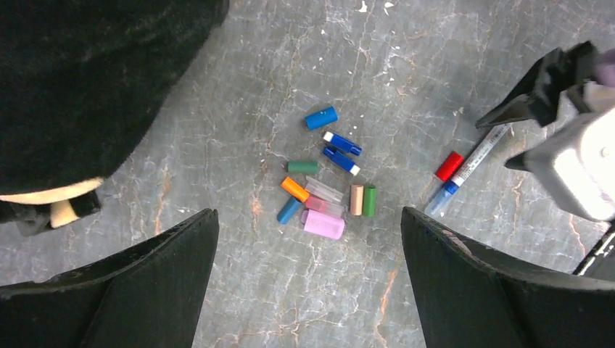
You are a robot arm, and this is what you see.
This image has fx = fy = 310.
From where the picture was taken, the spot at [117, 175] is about 33 cm away.
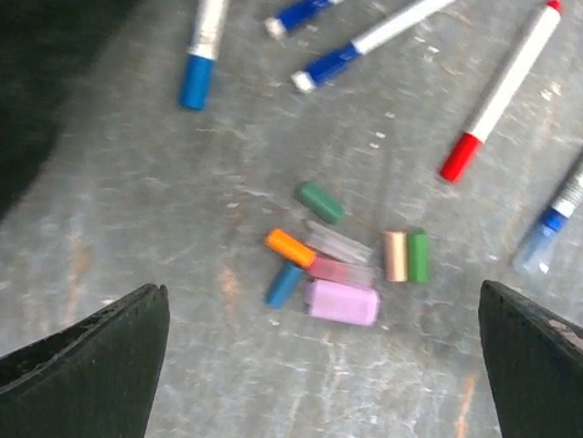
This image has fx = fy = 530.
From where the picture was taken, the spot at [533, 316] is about 11 cm away.
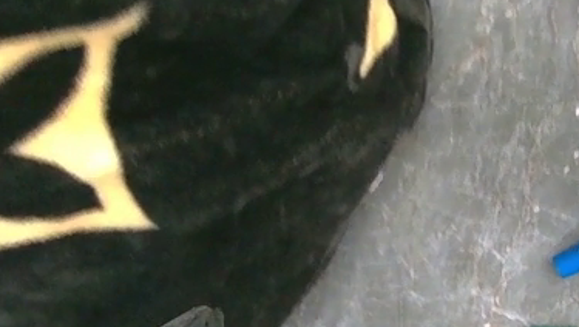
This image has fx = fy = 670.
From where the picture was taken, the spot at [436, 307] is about 42 cm away.
